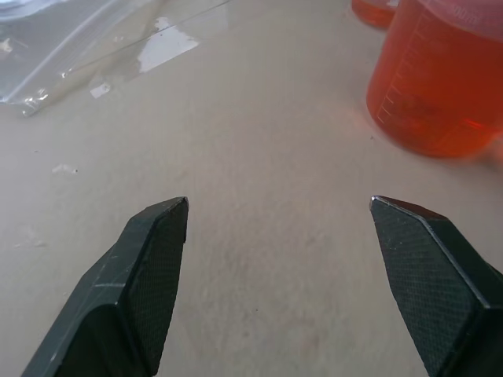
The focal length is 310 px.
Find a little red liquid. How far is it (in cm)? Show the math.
Position in the image: (430, 104)
Edge pixels: (416, 150), (466, 31)
Size in pixels = sqrt((466 - 416)^2 + (150 - 31)^2) = 129 px
Actual size: about 7.0 cm
Depth = focal length * actual size / size in pixels = 310 * 7.0 / 129 = 16.8 cm
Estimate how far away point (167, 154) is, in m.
0.180
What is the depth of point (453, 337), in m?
0.061
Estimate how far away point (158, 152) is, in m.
0.180
